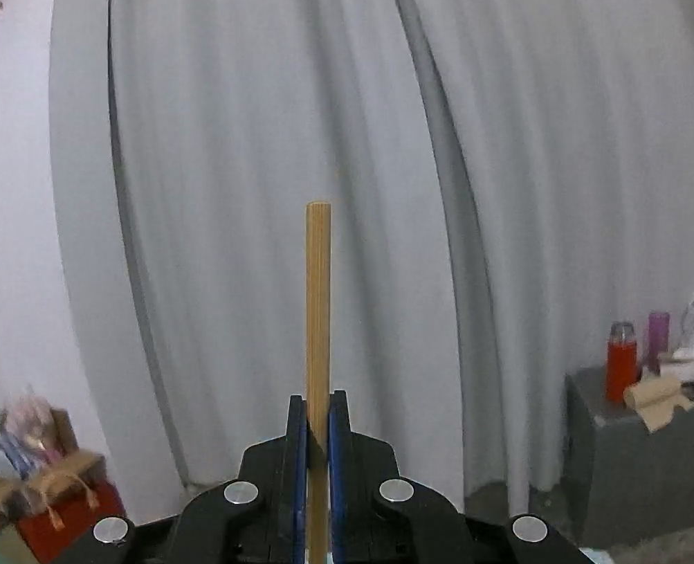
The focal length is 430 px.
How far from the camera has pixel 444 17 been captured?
85.5 cm

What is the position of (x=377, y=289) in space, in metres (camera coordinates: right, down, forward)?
(0.074, 0.018, 1.032)

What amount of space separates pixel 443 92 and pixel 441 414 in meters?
0.785

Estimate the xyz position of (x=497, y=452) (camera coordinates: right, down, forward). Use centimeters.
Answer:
(42.4, 46.6, 105.5)

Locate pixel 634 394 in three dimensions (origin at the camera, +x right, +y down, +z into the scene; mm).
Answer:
(613, 225, 724)

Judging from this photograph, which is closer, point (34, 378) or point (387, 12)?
point (387, 12)

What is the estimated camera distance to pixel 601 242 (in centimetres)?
87.4

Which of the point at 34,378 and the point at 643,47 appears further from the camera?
the point at 34,378

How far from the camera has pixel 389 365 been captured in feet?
3.438

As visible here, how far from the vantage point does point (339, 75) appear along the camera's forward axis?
3.209ft

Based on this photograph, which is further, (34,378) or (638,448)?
(34,378)

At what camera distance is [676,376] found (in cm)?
70.7

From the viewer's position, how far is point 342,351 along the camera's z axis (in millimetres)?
1082

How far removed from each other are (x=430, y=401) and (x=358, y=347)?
0.229 meters

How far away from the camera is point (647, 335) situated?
0.835 meters

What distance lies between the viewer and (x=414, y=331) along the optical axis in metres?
0.997

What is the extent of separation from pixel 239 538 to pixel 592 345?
3.536 feet

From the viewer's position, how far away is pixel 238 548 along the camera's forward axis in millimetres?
63

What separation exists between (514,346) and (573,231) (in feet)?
1.028

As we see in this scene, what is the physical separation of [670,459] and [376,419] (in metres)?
0.765

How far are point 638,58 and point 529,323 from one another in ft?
2.396
